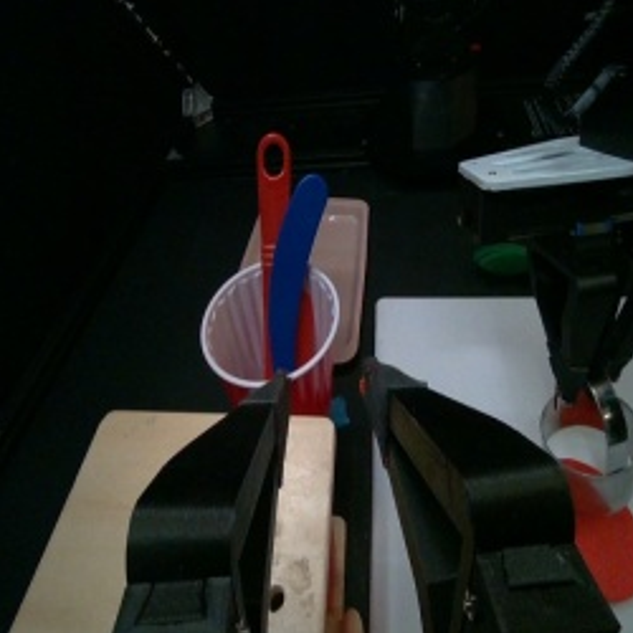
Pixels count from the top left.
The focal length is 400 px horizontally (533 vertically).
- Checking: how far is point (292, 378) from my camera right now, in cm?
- around 24.4 centimeters
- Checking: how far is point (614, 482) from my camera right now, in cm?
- around 24.0 centimeters
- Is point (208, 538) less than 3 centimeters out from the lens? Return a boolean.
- false
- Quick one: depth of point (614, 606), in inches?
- around 9.4 inches
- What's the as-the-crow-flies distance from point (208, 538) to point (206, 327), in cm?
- around 21.4 centimeters
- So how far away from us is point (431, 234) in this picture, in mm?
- around 468 millimeters
